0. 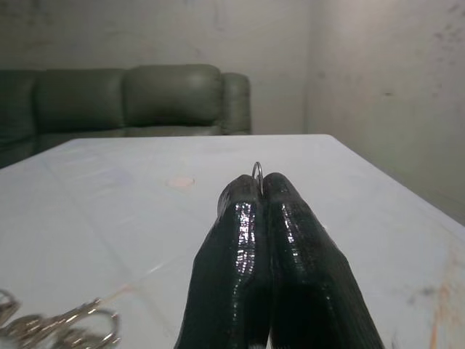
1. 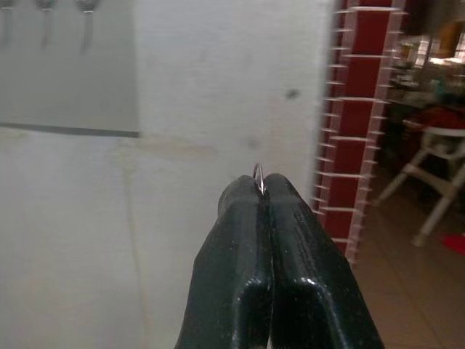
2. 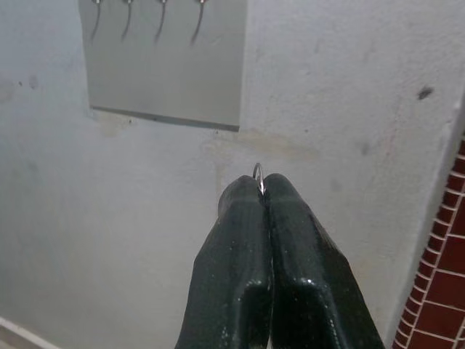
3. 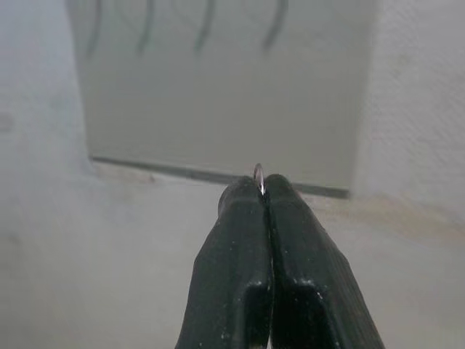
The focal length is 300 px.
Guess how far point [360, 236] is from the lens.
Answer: 219 mm
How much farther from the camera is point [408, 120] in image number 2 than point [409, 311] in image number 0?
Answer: 117 mm
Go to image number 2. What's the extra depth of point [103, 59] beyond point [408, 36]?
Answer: 164 mm
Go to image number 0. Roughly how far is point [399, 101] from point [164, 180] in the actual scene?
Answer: 723 mm
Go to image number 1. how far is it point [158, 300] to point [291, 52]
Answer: 483 mm
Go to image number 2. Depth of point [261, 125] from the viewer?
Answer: 414 mm
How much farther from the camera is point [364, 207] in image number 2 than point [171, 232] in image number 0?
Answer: 52 mm
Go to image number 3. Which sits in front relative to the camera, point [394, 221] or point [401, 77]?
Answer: point [401, 77]
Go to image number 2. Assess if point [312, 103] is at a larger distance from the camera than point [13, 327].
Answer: no
